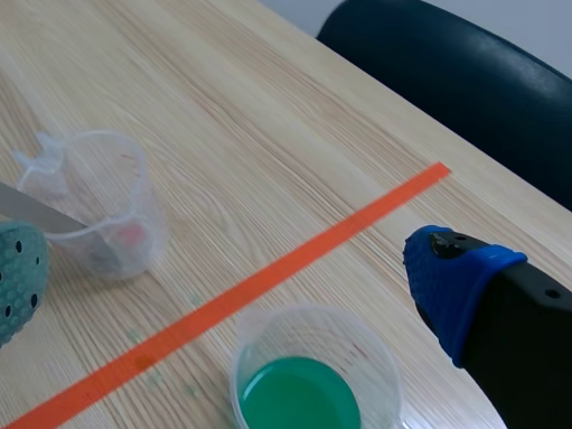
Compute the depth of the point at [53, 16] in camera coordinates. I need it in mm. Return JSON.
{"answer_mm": 587}
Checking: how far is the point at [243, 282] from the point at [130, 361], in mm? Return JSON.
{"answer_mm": 107}
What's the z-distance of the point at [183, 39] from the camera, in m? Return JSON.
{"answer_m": 0.595}
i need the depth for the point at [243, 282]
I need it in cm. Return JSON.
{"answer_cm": 36.2}
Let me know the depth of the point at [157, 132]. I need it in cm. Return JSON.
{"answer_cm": 46.7}
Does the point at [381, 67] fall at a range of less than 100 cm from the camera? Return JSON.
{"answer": true}
